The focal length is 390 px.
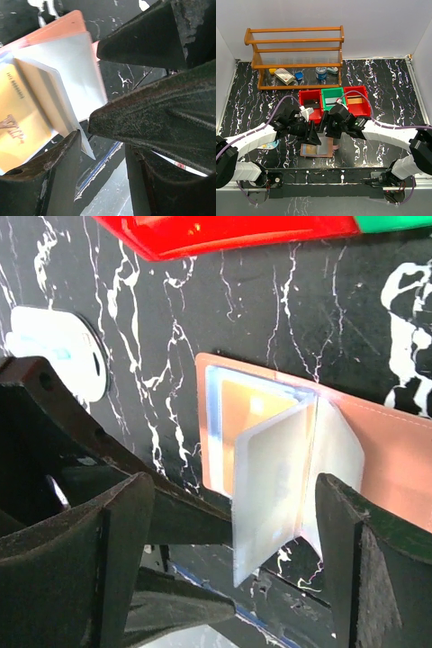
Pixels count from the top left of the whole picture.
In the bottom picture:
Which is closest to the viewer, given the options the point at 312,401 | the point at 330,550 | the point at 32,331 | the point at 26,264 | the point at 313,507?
the point at 330,550

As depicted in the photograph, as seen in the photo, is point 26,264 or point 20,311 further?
point 20,311

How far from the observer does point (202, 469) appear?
30.3 cm

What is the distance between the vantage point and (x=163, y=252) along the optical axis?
0.645 feet

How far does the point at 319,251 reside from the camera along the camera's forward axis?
6.86 inches

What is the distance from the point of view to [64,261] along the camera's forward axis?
0.33m

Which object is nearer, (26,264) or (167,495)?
(167,495)

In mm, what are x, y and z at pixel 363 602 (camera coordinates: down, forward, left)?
(39, 85, -34)

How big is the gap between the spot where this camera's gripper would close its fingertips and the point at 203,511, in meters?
0.04

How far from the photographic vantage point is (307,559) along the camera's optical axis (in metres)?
0.26

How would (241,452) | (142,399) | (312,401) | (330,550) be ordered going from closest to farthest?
(330,550) → (241,452) → (312,401) → (142,399)

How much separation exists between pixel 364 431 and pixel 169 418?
0.16 m

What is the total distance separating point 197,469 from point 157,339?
10.3cm

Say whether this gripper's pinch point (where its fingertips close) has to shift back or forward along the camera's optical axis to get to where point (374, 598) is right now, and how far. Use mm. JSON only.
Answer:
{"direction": "back", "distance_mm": 71}

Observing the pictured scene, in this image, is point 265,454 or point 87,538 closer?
point 87,538

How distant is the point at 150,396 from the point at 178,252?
139 mm

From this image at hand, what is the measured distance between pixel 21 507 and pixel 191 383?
5.63 inches

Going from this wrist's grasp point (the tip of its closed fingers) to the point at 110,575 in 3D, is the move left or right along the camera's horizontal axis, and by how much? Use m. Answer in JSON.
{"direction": "left", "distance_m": 0.034}

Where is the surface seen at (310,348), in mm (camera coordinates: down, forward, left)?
(-42, 196, -48)

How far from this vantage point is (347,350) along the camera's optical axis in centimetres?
18.2

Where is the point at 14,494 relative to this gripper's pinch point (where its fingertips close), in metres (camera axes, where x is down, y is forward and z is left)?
(0.005, 0.007, 0.083)

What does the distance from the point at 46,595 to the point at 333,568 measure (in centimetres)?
7.9

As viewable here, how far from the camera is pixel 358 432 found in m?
0.19

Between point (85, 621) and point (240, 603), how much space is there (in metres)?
0.28

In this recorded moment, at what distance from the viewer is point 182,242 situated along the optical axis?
18.3 centimetres

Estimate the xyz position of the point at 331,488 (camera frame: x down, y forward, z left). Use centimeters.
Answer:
(1.8, 12.0, -3.7)

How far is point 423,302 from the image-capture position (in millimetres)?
151
